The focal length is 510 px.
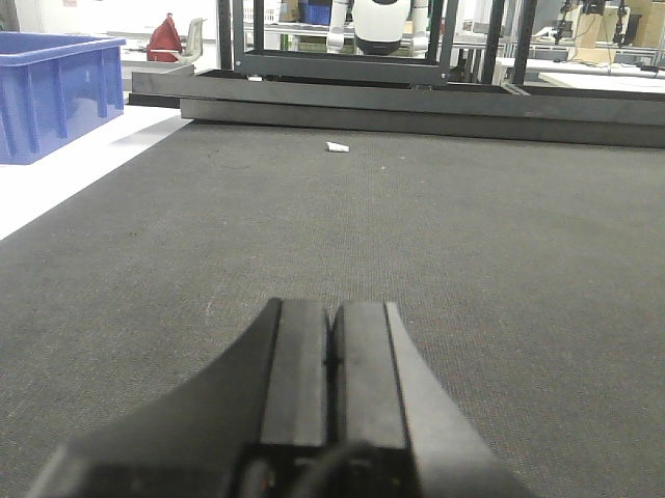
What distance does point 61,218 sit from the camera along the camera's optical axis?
539 mm

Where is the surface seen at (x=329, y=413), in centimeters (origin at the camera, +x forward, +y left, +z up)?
(8.1, -0.1, -2.9)

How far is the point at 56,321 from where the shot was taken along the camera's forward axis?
0.362 m

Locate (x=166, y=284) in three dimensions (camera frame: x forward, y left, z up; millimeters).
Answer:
(414, 124, -47)

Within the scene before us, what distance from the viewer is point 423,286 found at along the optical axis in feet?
1.410

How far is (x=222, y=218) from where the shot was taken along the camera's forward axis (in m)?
0.551

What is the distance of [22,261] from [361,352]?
1.432ft

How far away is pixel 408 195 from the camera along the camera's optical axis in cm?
64.3

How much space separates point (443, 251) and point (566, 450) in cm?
24.2

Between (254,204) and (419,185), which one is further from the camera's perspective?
(419,185)

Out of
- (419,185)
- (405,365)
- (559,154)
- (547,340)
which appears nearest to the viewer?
(405,365)

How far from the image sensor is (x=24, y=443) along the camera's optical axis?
26.2cm

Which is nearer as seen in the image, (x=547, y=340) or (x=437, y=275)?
(x=547, y=340)

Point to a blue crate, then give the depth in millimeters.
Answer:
[52, 93], 804 millimeters

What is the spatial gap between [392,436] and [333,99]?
895 mm

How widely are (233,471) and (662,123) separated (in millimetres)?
1058

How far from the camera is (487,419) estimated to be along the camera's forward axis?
292mm

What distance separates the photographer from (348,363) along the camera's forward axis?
0.091 metres
